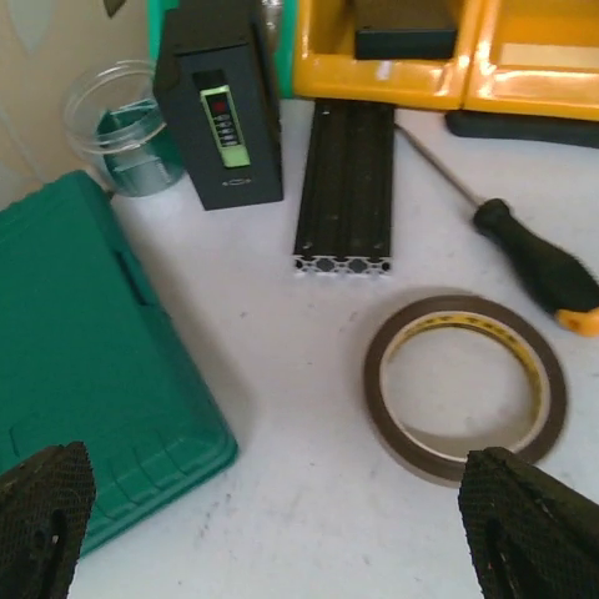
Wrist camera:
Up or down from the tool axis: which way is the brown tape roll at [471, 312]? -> down
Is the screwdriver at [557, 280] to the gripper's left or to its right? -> right
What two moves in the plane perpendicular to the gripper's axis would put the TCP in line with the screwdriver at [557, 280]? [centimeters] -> right: 14.4 centimeters, then down: 2.6 centimeters
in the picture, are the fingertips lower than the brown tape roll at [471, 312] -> yep
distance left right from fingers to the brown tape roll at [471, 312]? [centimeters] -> right: 10.0 centimeters
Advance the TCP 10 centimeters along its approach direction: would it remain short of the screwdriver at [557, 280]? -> yep
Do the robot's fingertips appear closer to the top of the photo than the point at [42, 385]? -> nope
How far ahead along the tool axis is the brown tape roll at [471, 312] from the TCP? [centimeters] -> 16.1 centimeters
